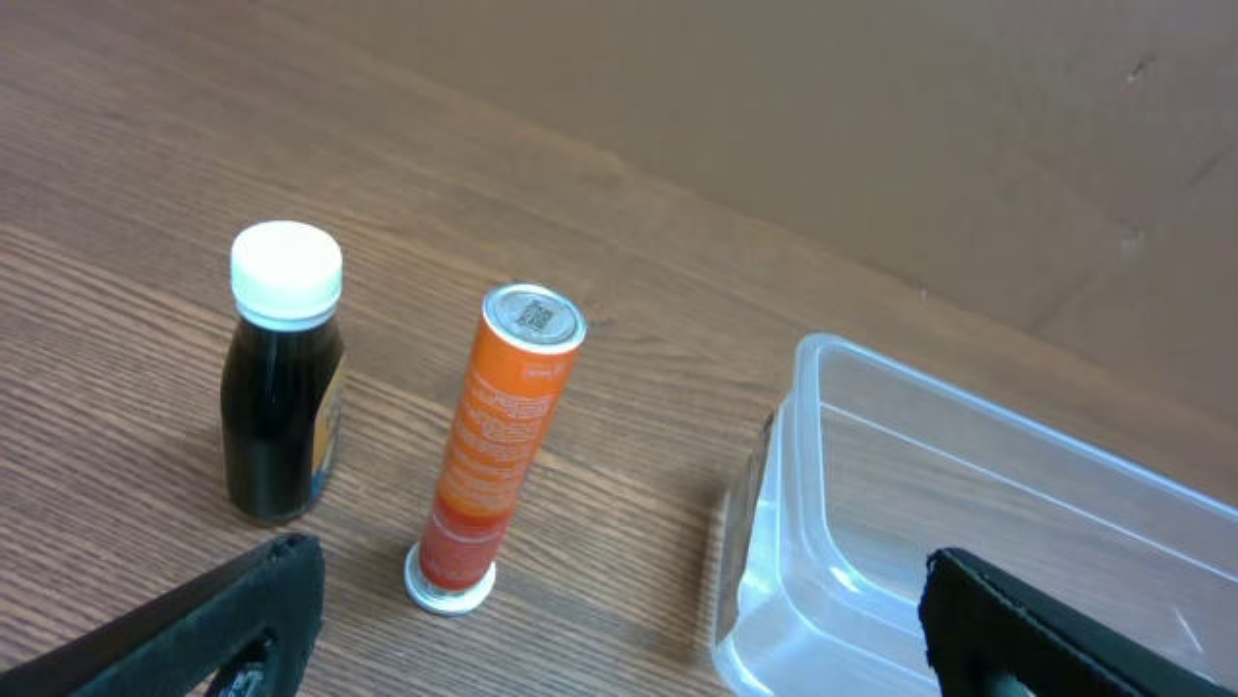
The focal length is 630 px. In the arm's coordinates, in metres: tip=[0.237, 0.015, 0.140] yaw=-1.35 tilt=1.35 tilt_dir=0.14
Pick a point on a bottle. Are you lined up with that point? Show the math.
Bottle: at (281, 390)
Going straight down, the gripper lands: below the image
Gap right in the image ~ -0.081 m
Gap up in the image ~ 0.089 m
Image right, in the arm's axes = (cos(yaw), sin(yaw)) = (cos(-1.35), sin(-1.35)) = (0.219, -0.976)
Image up, in the arm's axes = (-sin(yaw), cos(yaw)) = (0.976, 0.219)
Move = gap right * image right + gap up * image up = -0.081 * (0.219, -0.976) + 0.089 * (0.976, 0.219) = (0.069, 0.099) m
Target = tip + move = (0.237, 0.015) + (0.069, 0.099) = (0.306, 0.114) m
Distance to move = sqrt(0.069**2 + 0.099**2) = 0.121 m
Lined up (within 0.02 m)? 0.121 >= 0.02, so no
